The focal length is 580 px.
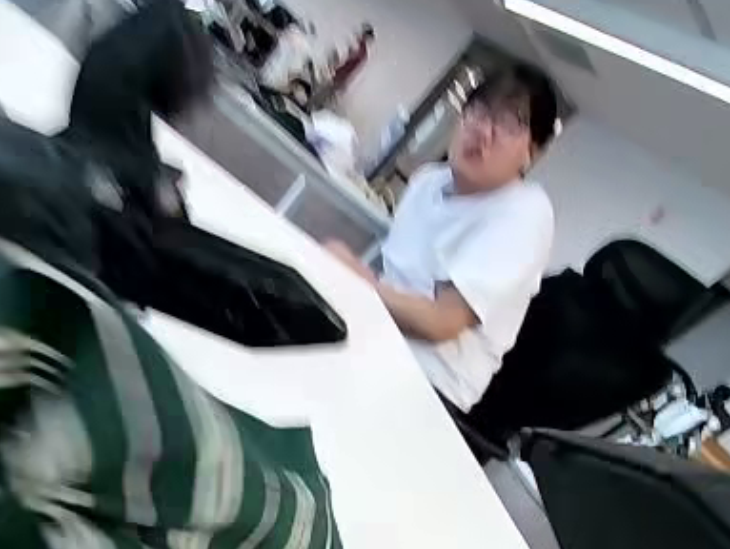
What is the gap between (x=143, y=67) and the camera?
0.768ft

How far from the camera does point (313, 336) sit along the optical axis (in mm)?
236

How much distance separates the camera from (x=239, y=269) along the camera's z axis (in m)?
0.23

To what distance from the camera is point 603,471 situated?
79 millimetres

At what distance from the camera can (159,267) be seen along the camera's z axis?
0.721 feet

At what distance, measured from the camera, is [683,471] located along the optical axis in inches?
2.73

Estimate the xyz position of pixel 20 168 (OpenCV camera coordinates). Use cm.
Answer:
(-12.1, -3.8, 19.8)

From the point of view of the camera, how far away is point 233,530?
0.17 metres

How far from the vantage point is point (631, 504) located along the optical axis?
7.2 cm

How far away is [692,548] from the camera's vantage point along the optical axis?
0.06m
